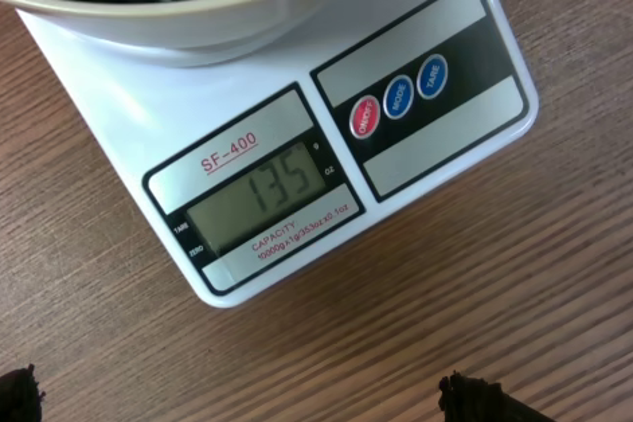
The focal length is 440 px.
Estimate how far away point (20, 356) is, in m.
0.189
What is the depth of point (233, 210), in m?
0.164
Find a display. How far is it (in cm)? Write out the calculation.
Pixel: (282, 183)
Edges: (200, 235), (315, 164)
Apparent span = sqrt((315 - 200)^2 + (235 - 164)^2) = 135 px
Physical span ≈ 5.0 cm
Distance = focal length * physical span / apparent span = 440 * 5.0 / 135 = 16.3 cm
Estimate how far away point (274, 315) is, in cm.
18.8
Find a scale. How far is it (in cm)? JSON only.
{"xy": [273, 147], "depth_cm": 16.1}
